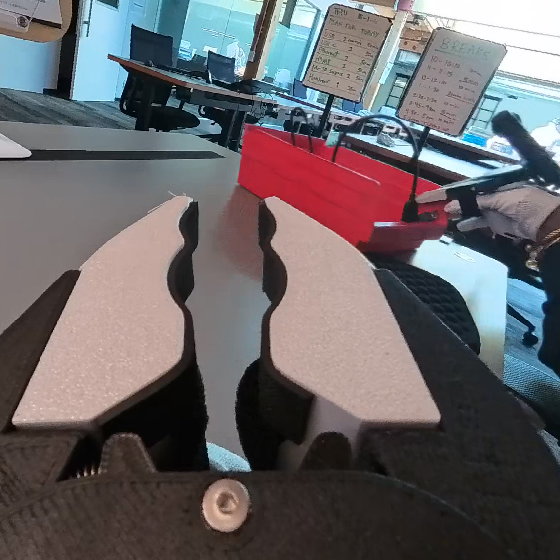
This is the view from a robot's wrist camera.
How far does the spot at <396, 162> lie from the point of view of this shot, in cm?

Roughly 182.7cm.

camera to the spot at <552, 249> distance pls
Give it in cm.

Roughly 52.0cm.

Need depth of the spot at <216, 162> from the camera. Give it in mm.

Roughly 780mm.

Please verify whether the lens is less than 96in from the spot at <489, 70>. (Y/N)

Y.

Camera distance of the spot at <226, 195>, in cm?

Roughly 60.7cm.

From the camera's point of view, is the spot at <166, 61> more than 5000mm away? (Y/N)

N.

